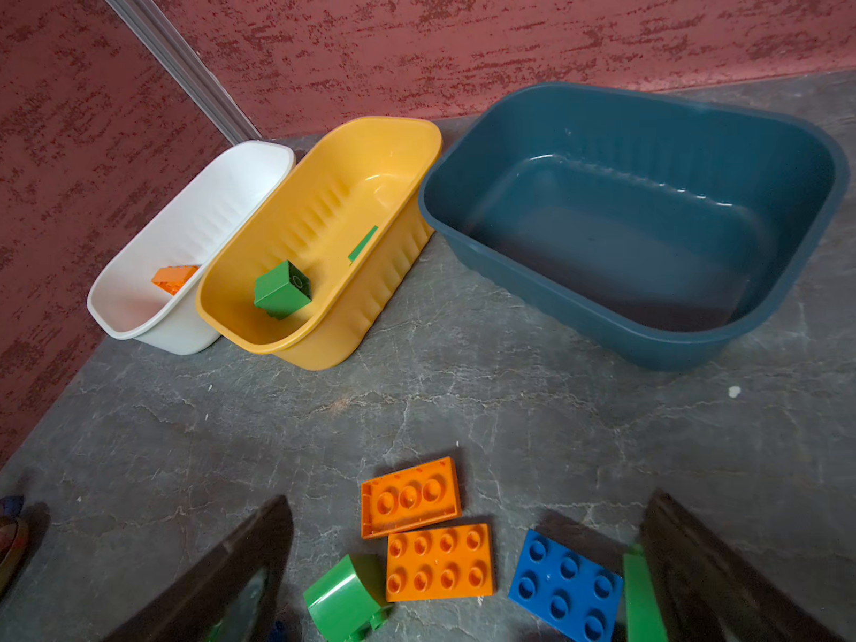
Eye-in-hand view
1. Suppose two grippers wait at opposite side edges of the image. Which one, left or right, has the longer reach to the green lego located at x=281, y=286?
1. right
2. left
1
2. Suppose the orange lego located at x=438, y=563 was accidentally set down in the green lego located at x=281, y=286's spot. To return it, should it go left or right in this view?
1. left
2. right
2
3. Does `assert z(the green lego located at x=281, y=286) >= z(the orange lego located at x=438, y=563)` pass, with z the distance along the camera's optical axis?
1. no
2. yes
2
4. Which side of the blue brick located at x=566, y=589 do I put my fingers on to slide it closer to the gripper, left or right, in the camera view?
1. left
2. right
2
